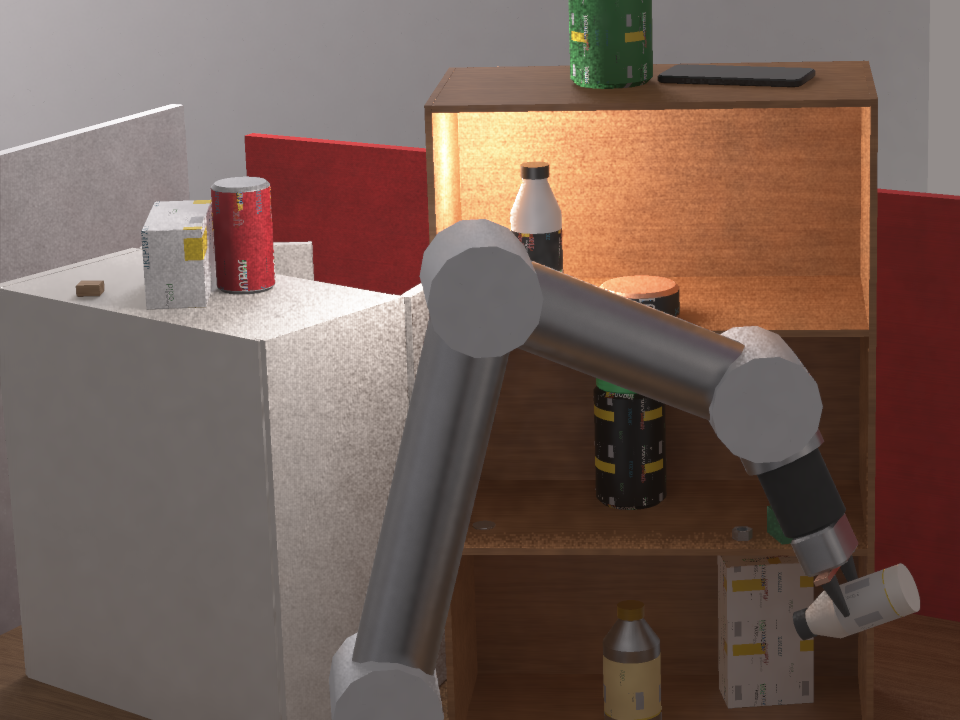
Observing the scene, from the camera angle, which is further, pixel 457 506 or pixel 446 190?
pixel 446 190

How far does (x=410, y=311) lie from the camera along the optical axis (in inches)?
115.35

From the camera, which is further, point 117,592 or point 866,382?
point 117,592

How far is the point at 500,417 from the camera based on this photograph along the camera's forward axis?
3.016m

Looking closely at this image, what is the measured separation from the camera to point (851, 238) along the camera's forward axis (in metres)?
2.919

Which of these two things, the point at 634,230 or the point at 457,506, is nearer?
the point at 457,506

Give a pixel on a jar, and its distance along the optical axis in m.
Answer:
(629, 448), 2.896 m

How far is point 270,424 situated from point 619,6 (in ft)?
1.864

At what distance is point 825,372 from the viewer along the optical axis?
296.4 cm

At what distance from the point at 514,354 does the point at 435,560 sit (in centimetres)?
50.4

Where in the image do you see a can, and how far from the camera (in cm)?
[243, 235], 293.5 cm

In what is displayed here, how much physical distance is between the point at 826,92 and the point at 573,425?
1.743 feet

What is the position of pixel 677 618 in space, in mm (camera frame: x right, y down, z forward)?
(228, 299, 3062)

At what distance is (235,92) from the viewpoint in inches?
237.99

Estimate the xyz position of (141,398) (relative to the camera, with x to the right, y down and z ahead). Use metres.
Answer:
(-0.371, 0.042, 2.907)

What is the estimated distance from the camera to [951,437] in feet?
10.414

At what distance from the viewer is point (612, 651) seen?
2.906 m

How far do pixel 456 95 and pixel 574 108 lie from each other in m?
0.139

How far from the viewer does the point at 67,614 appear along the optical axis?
3.081 m
